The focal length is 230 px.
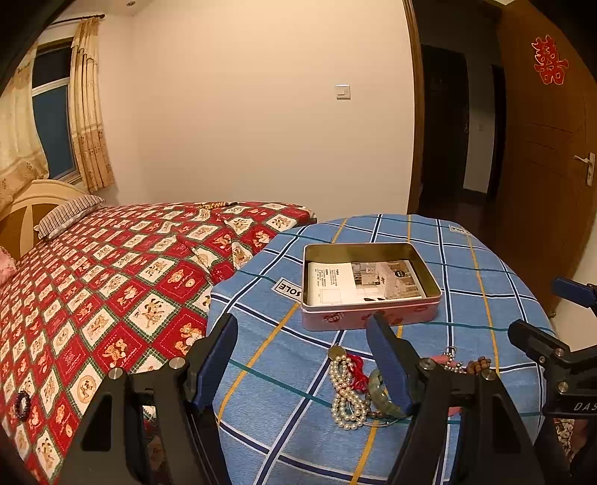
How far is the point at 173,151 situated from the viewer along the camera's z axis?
1649mm

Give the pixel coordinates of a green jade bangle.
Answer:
(384, 396)

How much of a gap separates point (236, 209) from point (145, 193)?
6.508 feet

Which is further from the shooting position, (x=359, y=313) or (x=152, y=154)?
(x=152, y=154)

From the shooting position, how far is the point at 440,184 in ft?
8.292

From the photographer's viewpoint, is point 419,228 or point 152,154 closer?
point 419,228

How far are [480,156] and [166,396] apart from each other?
3.524 m

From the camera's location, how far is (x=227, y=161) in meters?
1.581

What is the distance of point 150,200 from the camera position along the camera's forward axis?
2.031 m

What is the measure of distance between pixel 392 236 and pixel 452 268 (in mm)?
156

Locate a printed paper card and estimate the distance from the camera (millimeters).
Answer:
(358, 280), 381 millimeters

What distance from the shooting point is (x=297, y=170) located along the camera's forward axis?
4.887 ft

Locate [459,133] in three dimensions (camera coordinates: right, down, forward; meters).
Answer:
(2.006, -1.556, 2.072)

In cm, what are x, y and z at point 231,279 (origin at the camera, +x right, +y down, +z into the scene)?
(-11.5, 3.7, 36.7)

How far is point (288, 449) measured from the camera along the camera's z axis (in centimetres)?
15.9

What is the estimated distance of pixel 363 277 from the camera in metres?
0.385

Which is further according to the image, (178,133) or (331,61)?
(178,133)

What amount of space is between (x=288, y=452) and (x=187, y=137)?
204.3 cm

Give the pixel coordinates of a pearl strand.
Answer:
(345, 392)

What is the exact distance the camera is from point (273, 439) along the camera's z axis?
6.62 inches

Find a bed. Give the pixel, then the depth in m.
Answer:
(112, 280), 0.413 m
